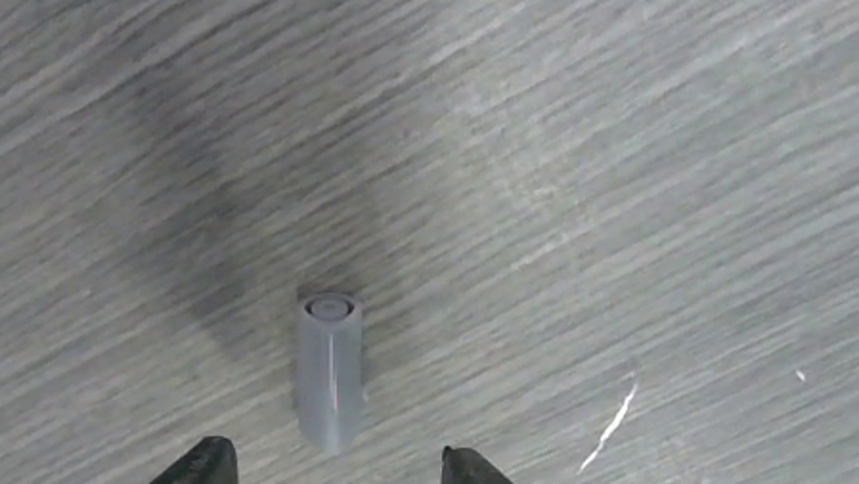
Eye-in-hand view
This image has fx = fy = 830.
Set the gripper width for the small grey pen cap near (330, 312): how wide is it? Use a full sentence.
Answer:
A gripper closing on the small grey pen cap near (330, 312) needs an opening of about 1.2 cm.
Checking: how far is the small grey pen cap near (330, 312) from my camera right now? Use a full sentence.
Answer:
The small grey pen cap near (330, 312) sits 15.1 cm from the camera.
